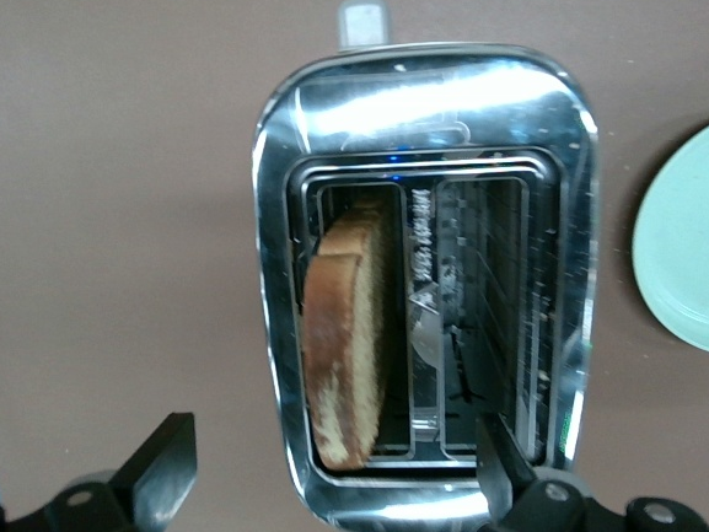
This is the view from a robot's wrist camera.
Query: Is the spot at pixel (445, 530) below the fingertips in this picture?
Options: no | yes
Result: yes
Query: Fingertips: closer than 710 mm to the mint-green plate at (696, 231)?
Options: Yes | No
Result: Yes
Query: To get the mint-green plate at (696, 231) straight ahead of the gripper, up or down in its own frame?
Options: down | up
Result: up
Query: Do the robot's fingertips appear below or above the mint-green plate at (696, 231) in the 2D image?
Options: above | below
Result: below
